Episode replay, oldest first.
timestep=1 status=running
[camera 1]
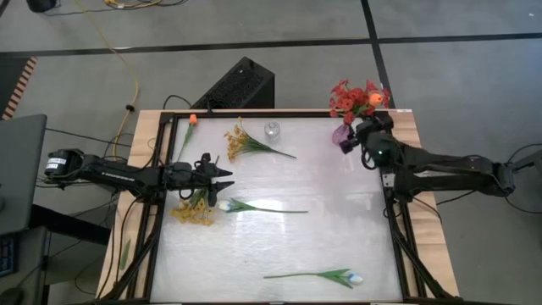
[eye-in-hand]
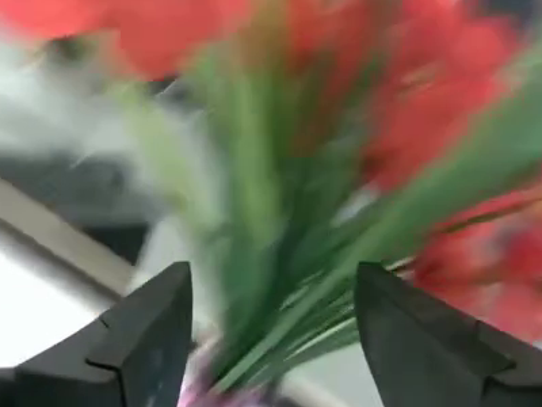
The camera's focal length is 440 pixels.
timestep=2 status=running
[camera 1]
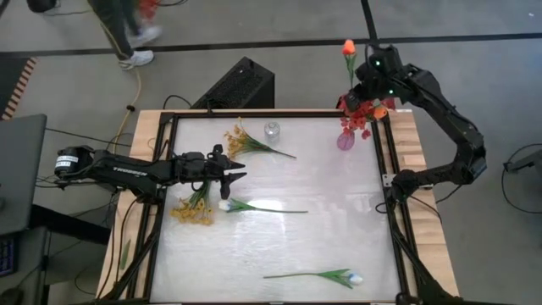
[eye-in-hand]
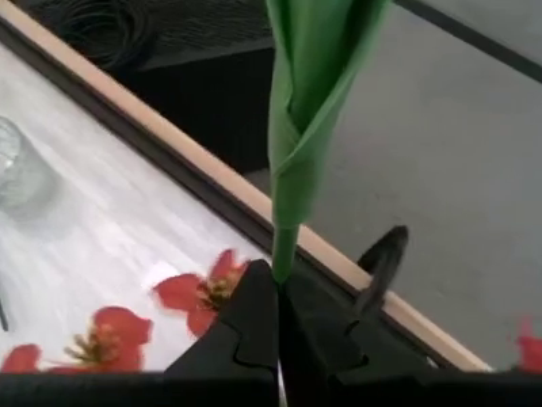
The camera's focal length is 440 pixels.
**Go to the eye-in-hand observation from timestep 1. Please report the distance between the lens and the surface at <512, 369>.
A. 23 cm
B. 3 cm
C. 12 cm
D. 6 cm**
D

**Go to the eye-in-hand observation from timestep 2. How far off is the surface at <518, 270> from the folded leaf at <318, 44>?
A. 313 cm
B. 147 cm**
B

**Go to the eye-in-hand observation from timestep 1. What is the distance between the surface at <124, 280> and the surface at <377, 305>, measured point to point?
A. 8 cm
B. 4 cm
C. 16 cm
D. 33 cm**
D

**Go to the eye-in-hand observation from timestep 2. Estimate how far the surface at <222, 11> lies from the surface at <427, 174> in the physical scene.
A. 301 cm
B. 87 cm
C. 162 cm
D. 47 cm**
B

